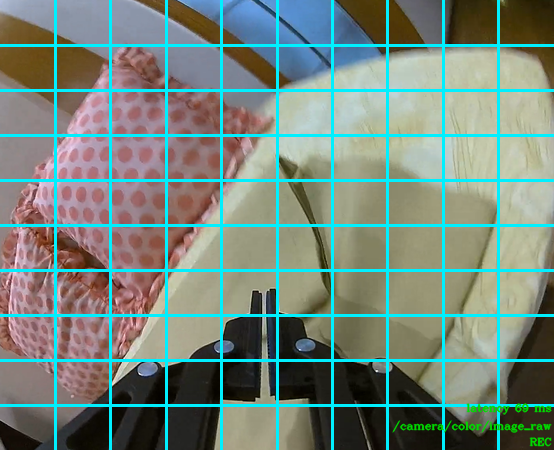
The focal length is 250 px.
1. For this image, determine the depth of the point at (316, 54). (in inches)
Approx. 39 inches
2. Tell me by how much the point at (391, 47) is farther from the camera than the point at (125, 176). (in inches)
Approx. 27 inches
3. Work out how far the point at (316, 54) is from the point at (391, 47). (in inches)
Approx. 21 inches
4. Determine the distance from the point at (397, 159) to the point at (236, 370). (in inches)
Approx. 6 inches
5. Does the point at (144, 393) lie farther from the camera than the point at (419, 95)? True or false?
False
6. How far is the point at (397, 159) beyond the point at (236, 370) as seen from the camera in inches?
Approx. 3 inches
